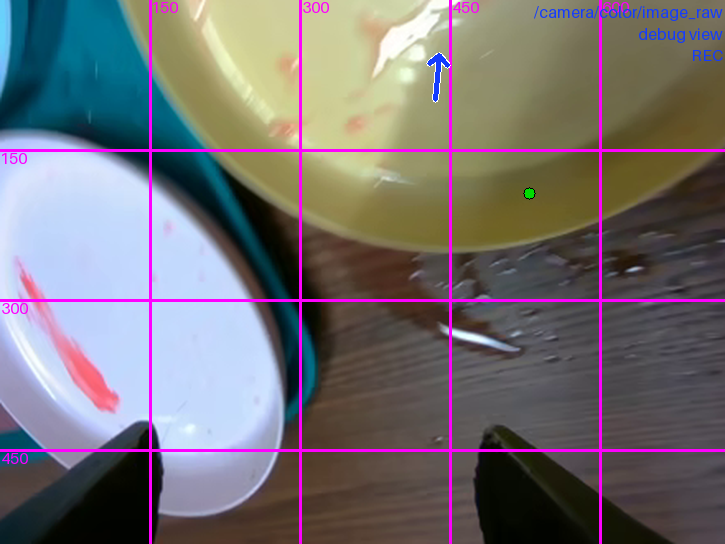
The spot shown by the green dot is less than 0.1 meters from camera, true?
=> no
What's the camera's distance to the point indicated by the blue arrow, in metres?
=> 0.154 meters
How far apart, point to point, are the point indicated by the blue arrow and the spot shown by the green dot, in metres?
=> 0.049 meters
